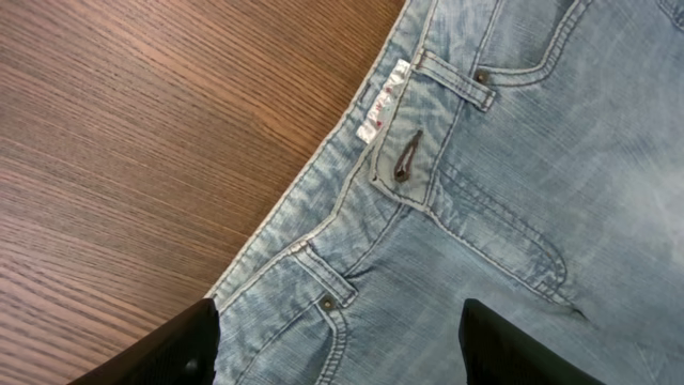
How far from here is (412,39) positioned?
7.84 inches

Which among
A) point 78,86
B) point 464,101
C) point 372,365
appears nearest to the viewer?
point 78,86

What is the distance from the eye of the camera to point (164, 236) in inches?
7.57

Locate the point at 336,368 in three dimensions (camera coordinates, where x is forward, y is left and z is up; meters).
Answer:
(0.226, 0.005, -0.114)

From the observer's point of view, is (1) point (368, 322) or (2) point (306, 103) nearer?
(2) point (306, 103)

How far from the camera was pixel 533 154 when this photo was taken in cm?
22.7

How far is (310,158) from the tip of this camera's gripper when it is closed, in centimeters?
11.9

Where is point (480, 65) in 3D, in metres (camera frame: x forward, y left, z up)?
(0.207, -0.082, 0.076)

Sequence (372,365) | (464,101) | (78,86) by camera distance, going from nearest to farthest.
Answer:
1. (78,86)
2. (464,101)
3. (372,365)

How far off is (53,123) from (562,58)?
0.292m

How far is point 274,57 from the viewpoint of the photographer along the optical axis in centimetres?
18.7

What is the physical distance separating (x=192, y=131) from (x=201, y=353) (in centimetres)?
13.2

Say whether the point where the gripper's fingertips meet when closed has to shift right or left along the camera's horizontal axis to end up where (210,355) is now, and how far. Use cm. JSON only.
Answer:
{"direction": "left", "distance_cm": 3.4}

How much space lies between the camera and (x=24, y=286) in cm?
18.2

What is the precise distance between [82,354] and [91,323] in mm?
20

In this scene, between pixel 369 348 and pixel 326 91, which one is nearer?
pixel 326 91

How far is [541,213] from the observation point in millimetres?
237

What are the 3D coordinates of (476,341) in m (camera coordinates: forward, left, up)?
(0.084, -0.033, -0.036)

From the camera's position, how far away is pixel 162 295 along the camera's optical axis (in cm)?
19.8

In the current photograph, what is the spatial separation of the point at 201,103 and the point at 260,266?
0.096m

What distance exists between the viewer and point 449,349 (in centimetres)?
24.2

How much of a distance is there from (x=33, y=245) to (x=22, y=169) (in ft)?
0.131

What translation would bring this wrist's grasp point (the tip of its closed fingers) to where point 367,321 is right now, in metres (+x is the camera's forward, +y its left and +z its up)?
(0.128, -0.016, -0.048)

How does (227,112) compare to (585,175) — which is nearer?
(227,112)

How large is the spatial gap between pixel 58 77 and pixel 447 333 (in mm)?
270

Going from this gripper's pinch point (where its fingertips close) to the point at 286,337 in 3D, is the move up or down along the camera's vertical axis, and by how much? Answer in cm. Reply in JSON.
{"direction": "down", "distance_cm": 5.5}

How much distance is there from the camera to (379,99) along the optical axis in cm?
20.0
